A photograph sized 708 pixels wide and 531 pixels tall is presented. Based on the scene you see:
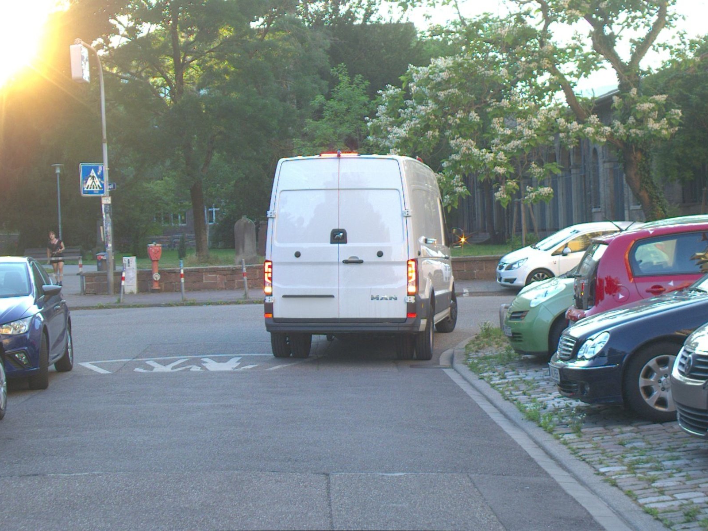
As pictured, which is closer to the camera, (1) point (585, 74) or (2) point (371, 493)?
(2) point (371, 493)

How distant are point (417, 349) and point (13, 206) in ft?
208

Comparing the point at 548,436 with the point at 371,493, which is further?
the point at 548,436

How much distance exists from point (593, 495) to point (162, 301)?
2762cm

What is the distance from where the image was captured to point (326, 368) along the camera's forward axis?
18680 millimetres

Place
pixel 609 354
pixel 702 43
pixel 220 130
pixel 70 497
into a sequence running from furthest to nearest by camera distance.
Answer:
pixel 220 130, pixel 702 43, pixel 609 354, pixel 70 497

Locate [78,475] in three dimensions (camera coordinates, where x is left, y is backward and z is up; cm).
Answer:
(182, -998, -138)

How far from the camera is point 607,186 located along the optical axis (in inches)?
2415

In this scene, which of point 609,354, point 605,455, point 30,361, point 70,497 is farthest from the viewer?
point 30,361

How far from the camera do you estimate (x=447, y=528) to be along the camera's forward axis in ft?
27.7

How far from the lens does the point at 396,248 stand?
18130 millimetres

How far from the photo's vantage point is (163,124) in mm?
55761

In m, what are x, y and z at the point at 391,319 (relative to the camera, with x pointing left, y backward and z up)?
(-0.45, -18.15, -0.65)

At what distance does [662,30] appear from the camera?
40974mm

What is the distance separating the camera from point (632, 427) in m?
12.4

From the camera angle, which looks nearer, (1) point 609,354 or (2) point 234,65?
(1) point 609,354

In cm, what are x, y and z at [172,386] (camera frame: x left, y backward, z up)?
(194, -1617, -128)

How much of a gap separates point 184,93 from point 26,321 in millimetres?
48116

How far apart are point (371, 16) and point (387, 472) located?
7088 centimetres

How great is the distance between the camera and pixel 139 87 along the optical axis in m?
63.9

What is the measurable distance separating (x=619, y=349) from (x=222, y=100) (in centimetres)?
4227

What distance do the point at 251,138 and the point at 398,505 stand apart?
149ft

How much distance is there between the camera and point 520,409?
14178mm
